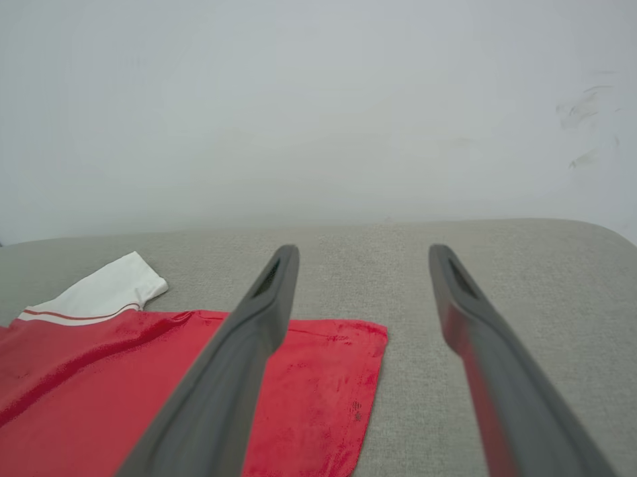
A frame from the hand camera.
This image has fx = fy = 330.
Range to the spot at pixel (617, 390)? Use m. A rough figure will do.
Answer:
0.22 metres.
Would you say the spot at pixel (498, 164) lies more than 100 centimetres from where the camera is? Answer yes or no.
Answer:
No.
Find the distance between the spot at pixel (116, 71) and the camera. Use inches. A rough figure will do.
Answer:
25 inches.
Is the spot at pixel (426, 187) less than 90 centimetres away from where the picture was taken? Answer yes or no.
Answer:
Yes.
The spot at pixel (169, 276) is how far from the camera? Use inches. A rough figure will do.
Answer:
18 inches.
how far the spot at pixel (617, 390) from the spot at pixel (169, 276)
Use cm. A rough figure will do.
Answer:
48 centimetres.
